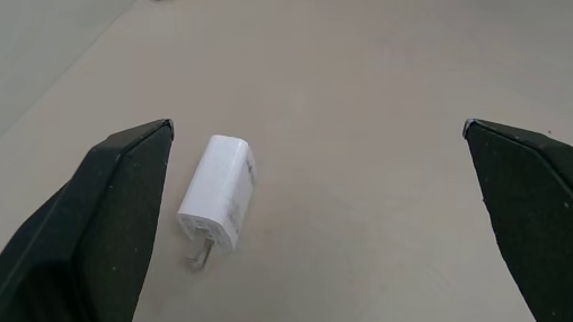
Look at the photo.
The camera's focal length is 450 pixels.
Q: Estimate the camera's range to the white charger seen at <211, 214>. Reply in plain English.
A: Seen from the camera, the white charger seen at <211, 214> lies at a depth of 20.0 cm.
Q: Whats the length of the white charger seen at <211, 214>
Reply in plain English.
A: Physically, the white charger seen at <211, 214> is about 6.6 cm in length.
